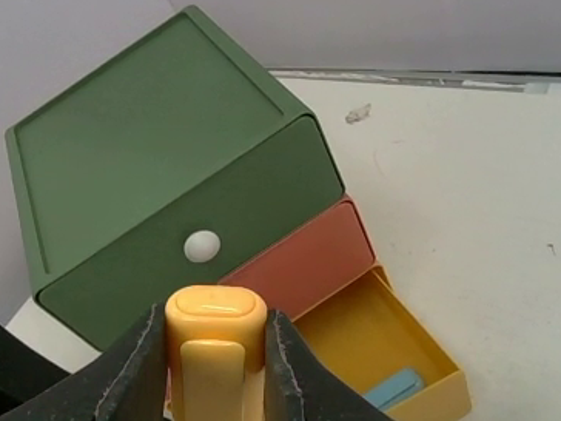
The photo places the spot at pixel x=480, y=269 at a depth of 487 mm.
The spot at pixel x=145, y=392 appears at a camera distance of 110 mm.
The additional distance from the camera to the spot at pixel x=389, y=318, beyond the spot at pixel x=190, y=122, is 97 mm.
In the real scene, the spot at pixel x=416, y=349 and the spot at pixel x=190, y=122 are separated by 234 mm, point to point.
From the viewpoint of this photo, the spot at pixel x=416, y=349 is 450 mm away.
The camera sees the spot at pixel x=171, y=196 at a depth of 329 mm.
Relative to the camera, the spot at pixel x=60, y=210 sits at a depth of 375 mm.
